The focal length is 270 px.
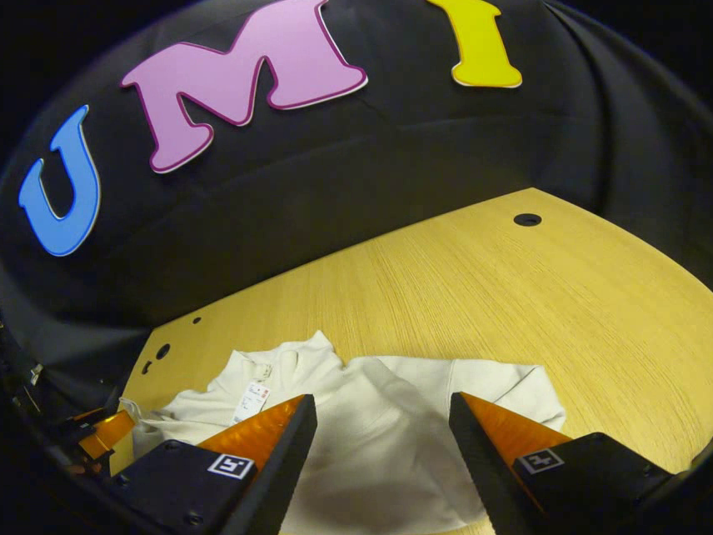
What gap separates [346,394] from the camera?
25.7 centimetres

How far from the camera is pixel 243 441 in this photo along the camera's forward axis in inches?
3.26

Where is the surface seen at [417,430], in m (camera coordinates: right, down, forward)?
(0.053, 0.167, 0.196)

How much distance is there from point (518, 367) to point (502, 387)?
30mm

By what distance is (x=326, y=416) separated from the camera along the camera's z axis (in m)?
0.24

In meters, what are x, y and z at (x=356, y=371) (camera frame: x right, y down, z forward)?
(-0.001, 0.130, 0.277)

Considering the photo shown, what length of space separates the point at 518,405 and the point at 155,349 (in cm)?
75.2

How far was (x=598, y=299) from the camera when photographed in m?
0.23

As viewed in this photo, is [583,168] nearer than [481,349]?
No

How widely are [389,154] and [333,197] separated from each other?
0.13 m

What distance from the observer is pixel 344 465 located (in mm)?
183

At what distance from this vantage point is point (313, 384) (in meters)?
0.28

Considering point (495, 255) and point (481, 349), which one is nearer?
point (481, 349)

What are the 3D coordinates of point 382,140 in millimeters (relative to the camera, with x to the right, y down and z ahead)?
(38, -231, 381)

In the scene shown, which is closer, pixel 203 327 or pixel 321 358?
pixel 321 358

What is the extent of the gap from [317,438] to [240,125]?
1.460 ft

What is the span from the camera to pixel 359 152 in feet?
1.28

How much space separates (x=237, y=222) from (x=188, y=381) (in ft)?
1.12

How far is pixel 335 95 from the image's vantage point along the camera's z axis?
302mm

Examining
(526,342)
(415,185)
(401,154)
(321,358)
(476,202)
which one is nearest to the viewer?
(526,342)

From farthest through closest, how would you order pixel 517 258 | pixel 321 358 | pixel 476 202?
1. pixel 476 202
2. pixel 517 258
3. pixel 321 358

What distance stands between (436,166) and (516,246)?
8.56 inches

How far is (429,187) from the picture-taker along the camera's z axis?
48.4 centimetres
